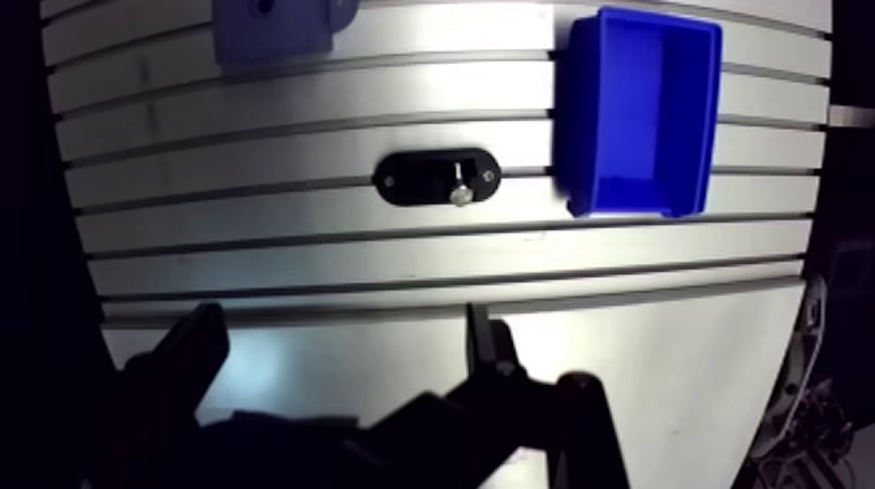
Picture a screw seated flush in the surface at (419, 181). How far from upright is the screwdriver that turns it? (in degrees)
Roughly 14°

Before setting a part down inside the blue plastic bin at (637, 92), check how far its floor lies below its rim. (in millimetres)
Roughly 73 mm

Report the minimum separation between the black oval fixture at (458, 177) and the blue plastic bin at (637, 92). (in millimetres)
Roughly 51 mm

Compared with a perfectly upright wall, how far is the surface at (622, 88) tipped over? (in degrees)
Roughly 88°

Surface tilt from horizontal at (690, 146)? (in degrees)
Roughly 86°

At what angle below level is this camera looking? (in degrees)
Roughly 70°

